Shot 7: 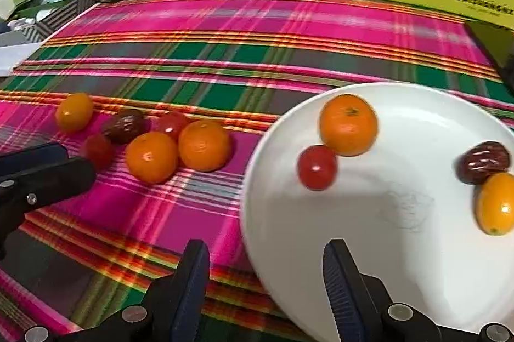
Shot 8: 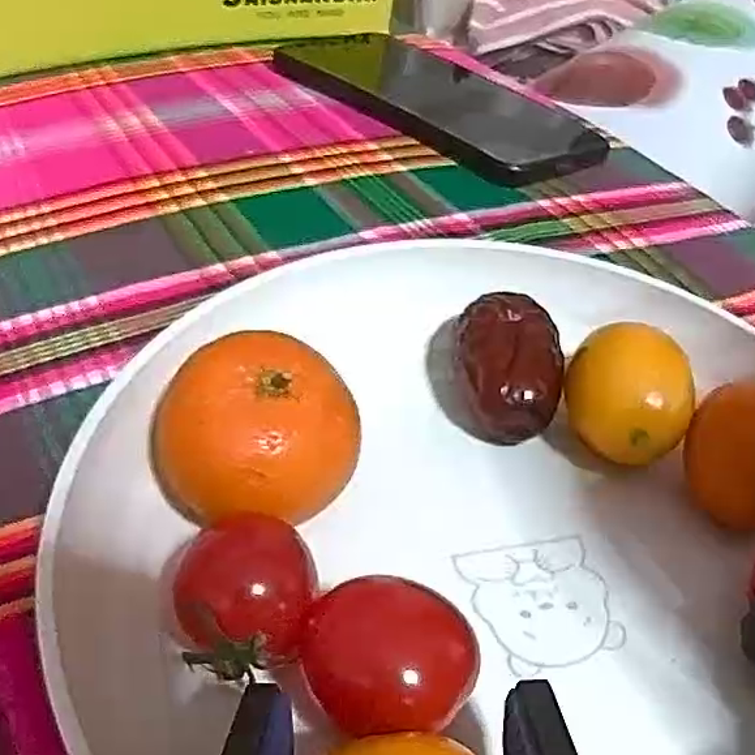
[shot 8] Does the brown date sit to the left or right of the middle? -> Right
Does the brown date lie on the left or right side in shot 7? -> Right
